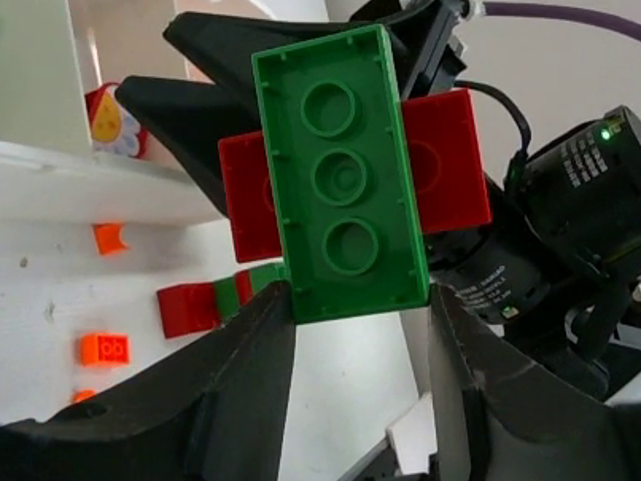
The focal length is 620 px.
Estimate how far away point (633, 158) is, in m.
0.253
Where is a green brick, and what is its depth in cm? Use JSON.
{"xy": [226, 297], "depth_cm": 40.1}
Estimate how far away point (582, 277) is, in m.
0.298
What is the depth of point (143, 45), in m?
0.364
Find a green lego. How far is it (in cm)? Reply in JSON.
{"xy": [325, 89], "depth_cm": 14.5}
